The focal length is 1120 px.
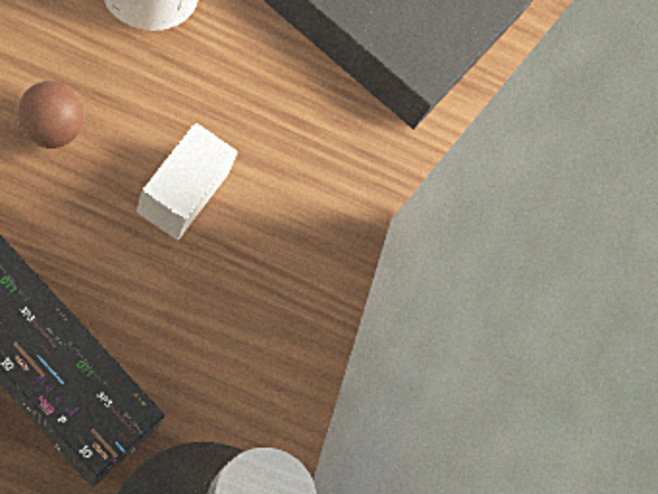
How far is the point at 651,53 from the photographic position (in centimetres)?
36.0

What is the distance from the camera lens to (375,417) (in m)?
0.542

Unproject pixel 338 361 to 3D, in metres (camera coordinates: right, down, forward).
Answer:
(0.005, 0.068, 0.661)

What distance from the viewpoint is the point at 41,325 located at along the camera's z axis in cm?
58.3

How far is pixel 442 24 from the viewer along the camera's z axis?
72.2cm

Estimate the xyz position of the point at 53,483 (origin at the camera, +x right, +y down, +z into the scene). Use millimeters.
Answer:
(-149, 128, 595)

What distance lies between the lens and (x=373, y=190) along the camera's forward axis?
70.7cm

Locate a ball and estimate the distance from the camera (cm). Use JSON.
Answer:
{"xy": [51, 114], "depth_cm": 62.8}

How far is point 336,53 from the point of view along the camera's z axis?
0.723 m

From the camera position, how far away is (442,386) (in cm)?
44.8

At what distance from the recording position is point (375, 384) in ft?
1.866
